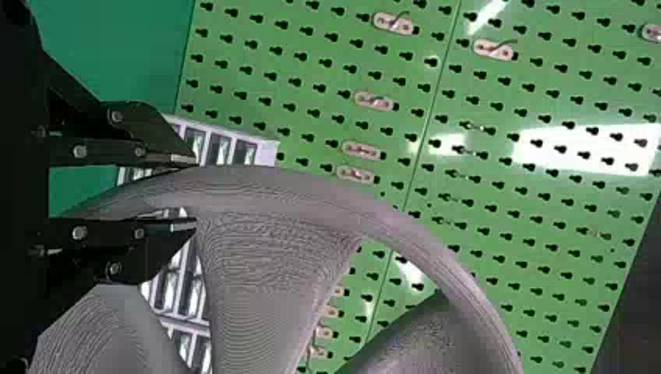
The surface at (563, 304) has a depth from the camera of 68.1 cm.
Of the pair the surface at (268, 38) and the surface at (63, 183), the one farther out is the surface at (268, 38).
The surface at (406, 105) and the surface at (373, 108) are 6.2 cm apart.
